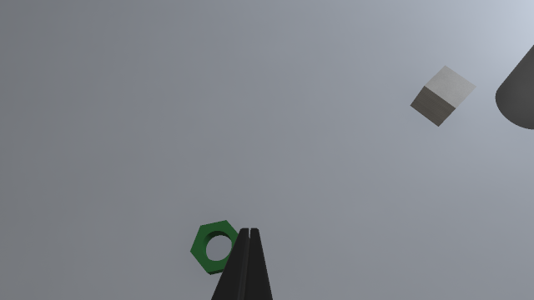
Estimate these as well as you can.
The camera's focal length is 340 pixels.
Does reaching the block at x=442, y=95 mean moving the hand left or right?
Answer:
Right
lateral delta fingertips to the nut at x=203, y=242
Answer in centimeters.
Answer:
Left by 3.9 cm
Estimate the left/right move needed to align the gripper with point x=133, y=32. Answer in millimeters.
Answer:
Left by 133 mm
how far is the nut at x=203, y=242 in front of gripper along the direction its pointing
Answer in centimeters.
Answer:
7.2 cm
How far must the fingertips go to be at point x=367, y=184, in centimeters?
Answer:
16.1 cm
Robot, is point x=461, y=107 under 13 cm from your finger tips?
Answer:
No
